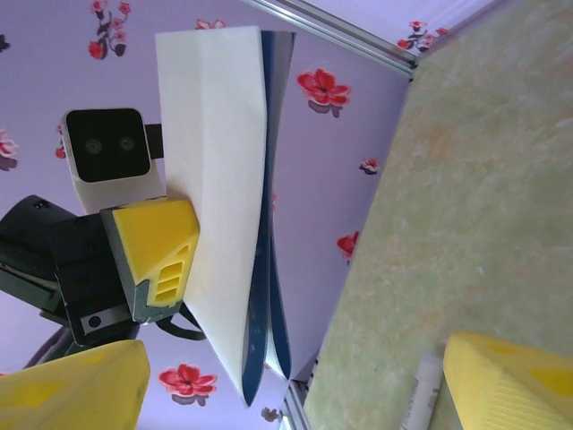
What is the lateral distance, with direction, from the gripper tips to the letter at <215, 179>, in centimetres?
About 2.8 cm left.
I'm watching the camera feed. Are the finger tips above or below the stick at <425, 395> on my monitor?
In the image, the finger tips are above the stick at <425, 395>.
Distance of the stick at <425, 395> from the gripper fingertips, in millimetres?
The stick at <425, 395> is 340 mm away.
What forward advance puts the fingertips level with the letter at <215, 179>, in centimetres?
5.0 cm forward.
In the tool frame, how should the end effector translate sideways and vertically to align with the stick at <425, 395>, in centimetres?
Shift 14.1 cm right and 25.1 cm down.
